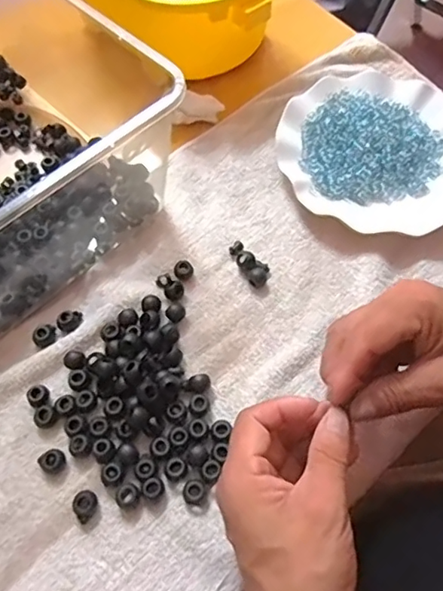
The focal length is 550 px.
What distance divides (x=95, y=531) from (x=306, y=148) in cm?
34.3

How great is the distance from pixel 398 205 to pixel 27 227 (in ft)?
1.034

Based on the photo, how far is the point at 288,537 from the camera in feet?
0.926

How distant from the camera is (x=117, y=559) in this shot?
358mm

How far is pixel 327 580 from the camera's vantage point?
10.84 inches

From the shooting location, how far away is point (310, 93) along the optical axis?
1.662 ft

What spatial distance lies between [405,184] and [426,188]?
0.064 feet

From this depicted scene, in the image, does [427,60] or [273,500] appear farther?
[427,60]

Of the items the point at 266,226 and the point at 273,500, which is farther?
the point at 266,226

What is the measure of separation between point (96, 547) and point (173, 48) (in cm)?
39.9

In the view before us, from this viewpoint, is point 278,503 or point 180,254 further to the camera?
point 180,254

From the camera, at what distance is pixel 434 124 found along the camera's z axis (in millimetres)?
506

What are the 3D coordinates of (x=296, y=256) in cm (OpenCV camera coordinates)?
(6.2, -3.3, 45.3)

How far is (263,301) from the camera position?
1.434 feet

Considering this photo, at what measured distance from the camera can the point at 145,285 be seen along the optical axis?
44.0 centimetres

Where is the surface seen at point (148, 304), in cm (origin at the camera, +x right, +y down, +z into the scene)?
(-5.6, 0.6, 42.3)

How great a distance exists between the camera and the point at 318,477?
0.304 metres

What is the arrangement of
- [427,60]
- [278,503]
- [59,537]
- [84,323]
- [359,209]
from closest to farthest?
[278,503] → [59,537] → [84,323] → [359,209] → [427,60]

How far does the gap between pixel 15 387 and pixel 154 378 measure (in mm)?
101

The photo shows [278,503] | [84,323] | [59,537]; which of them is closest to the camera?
[278,503]

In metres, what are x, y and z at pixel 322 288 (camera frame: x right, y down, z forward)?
(0.082, -0.007, 0.444)

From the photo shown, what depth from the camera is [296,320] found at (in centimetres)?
43.2

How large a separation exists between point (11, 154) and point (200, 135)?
0.584ft
